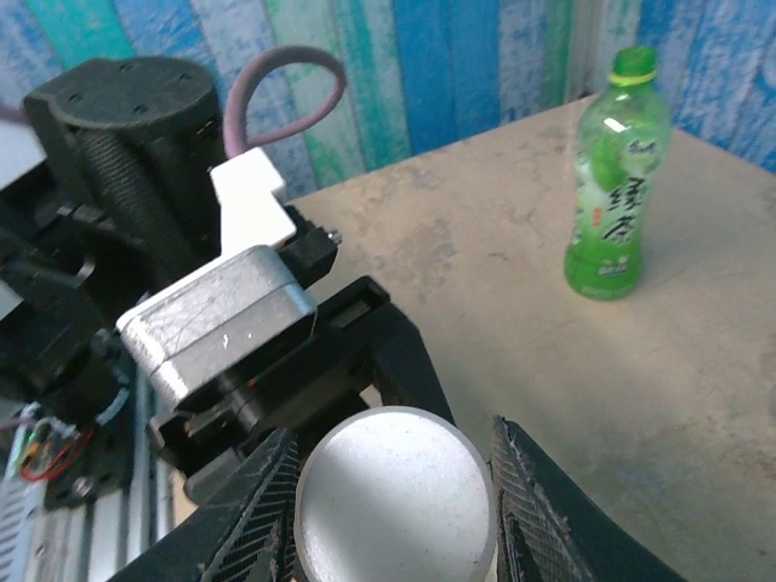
1. To slide the green bottle at pixel x=623, y=132 toward the white round plastic cap at pixel x=394, y=494, which way should I push it, right or left, from the camera's view?
left
2. Which way would a fan aimed from the green bottle at pixel x=623, y=132 at the white round plastic cap at pixel x=394, y=494 push the air, left or right as seen by the camera?
left
3. For the yellow-green cap at pixel x=634, y=67 to stay on its side of the gripper but get farther away, must it move left or right in the camera's view?
right
4. Which direction should the green bottle at pixel x=623, y=132 be pushed, toward the camera or away from the camera, so it ends up the same distance from the lens as the white round plastic cap at pixel x=394, y=494?
toward the camera
